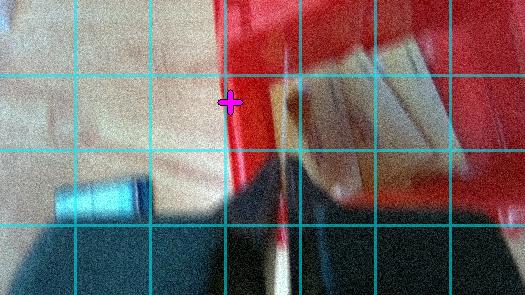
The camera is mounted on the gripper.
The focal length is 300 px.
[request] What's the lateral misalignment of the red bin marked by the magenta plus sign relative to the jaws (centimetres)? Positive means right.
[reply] -2.9
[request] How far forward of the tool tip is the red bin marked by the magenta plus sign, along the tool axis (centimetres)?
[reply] 6.0
